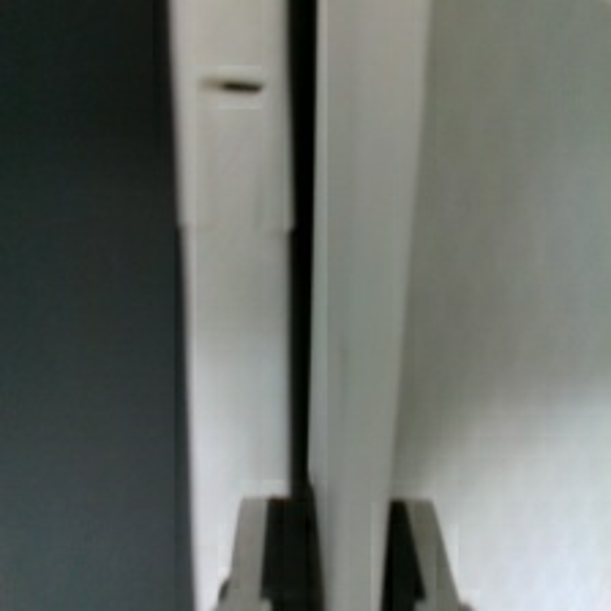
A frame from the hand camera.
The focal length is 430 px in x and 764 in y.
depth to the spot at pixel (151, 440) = 122 mm
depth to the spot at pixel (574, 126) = 82 mm
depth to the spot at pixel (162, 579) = 129 mm
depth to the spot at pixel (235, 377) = 92 mm
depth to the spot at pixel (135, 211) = 113 mm
